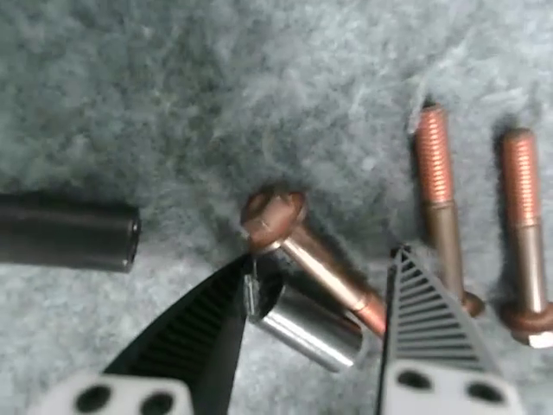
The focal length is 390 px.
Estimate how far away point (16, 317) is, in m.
0.12
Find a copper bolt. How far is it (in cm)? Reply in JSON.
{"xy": [274, 215], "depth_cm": 11.4}
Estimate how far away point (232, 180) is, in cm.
11.6
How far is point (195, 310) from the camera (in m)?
0.10
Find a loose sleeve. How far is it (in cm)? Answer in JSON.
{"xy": [68, 231], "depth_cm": 10.1}
